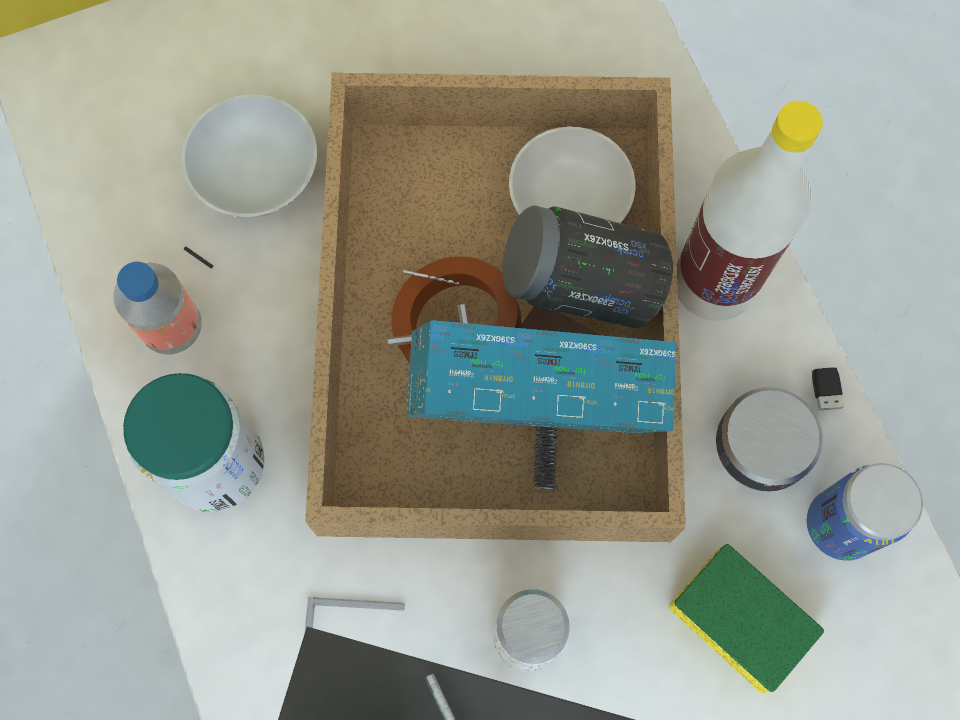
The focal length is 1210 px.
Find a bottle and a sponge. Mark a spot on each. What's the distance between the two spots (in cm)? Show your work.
Bottle: at (157, 307), depth ≈ 98.6 cm
Sponge: at (746, 619), depth ≈ 96.5 cm
Offset across the image ≈ 53.9 cm
Depth offset = 98.6 − 96.5 = 2.1 cm
Straight-line distance = √(offset across the image² + depth offset²) = √(53.9² + 2.1²) = 53.9 cm
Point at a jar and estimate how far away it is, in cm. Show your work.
Location: (864, 511)
Opposite edges: (848, 474), (881, 548)
Size in pixels = √((881 − 848)² + (548 − 474)²) = 81 px
Real size ≈ 6.2 cm
Depth = focal length × real size ÷ size in pixels = 1210 × 6.2 ÷ 81 = 92.6 cm
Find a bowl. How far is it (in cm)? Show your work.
Location: (249, 155)
Opposite edges: (191, 126), (306, 184)
Size in pixels = √((306 − 191)² + (184 − 126)²) = 129 px
Real size ≈ 11.8 cm
Depth = focal length × real size ÷ size in pixels = 1210 × 11.8 ÷ 129 = 110.7 cm
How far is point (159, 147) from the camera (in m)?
1.129
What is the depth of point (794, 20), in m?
1.906
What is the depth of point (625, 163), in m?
1.090
